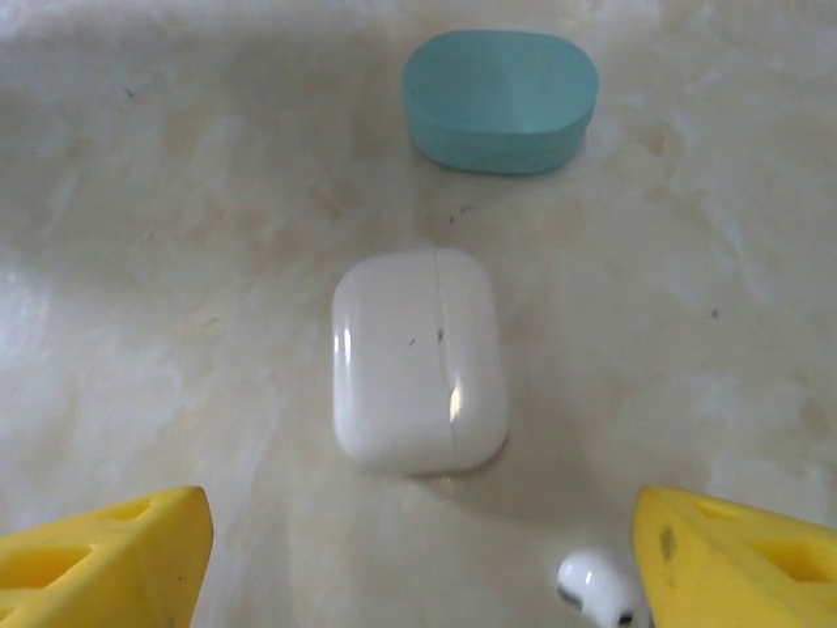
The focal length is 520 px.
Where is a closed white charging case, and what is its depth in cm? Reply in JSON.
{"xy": [419, 361], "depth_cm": 12.6}
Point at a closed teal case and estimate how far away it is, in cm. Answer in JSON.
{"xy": [500, 98], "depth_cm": 15.0}
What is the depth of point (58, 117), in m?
0.194
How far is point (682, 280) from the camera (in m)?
0.151
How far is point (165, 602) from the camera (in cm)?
7.9
